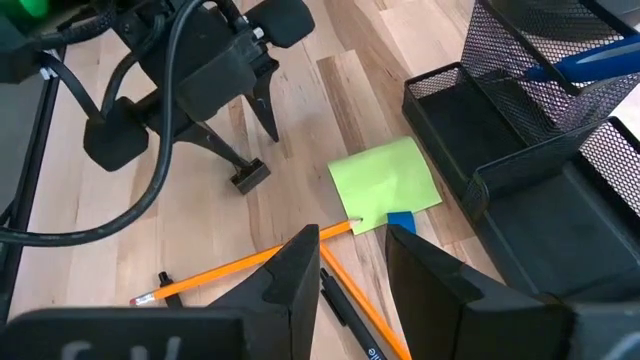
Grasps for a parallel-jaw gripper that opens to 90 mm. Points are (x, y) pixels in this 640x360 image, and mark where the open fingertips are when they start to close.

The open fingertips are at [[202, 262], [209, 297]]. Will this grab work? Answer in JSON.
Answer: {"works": true}

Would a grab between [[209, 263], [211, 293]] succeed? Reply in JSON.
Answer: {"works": true}

